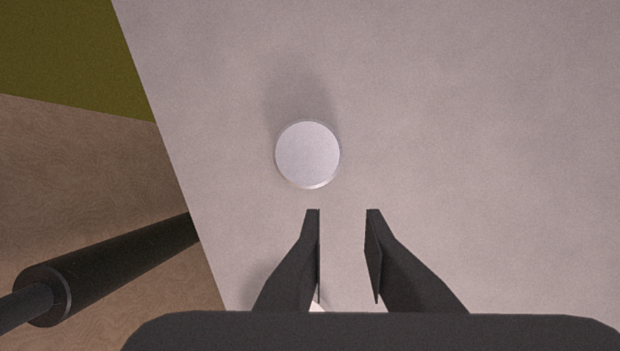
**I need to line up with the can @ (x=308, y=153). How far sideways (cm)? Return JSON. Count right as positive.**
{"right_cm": -2.2}

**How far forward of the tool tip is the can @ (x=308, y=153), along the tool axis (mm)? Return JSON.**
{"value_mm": 249}

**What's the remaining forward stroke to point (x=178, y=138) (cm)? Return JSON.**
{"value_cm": 30.1}

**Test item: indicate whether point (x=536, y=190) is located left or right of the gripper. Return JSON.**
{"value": "right"}

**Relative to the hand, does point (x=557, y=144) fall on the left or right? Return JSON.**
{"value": "right"}

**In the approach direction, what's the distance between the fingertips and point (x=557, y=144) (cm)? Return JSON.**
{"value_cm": 26.5}

